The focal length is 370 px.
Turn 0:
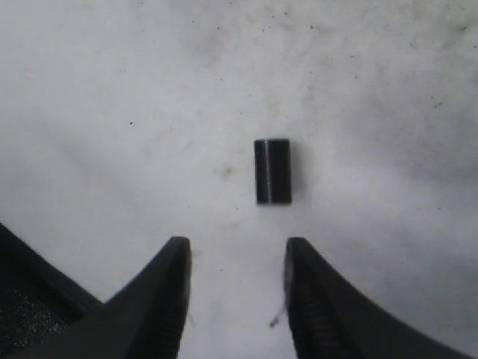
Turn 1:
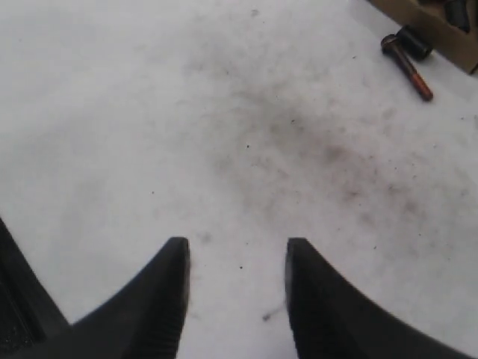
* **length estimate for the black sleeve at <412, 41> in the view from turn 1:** 1.5 in
